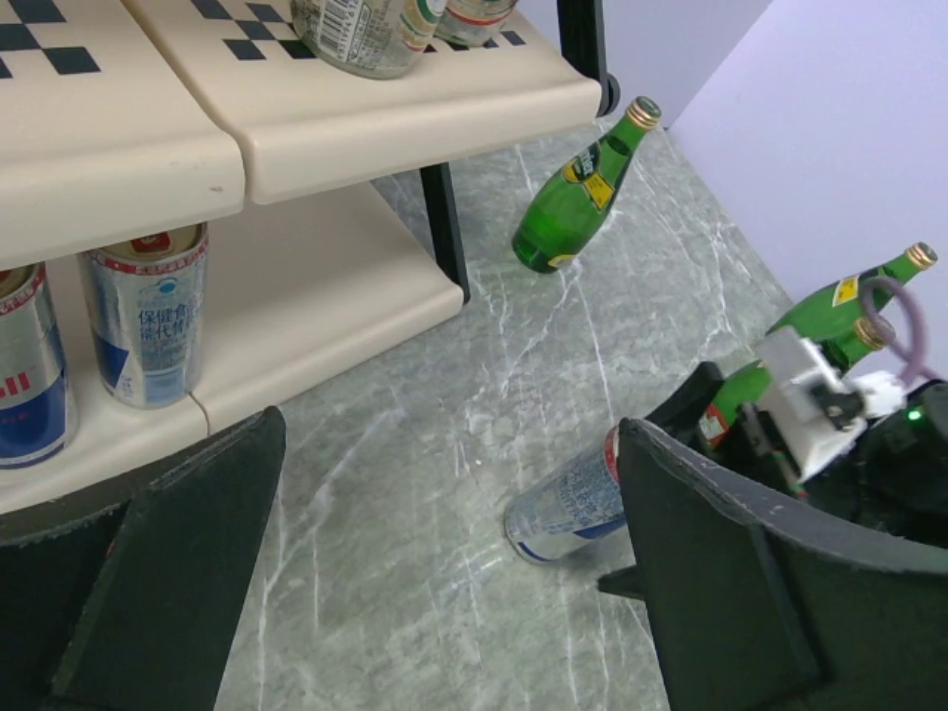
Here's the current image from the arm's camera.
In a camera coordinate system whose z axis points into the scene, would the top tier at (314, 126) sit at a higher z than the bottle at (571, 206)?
No.
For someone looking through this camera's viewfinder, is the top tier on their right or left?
Left.
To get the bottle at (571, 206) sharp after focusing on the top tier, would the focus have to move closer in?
No.
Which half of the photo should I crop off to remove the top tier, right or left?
Left.
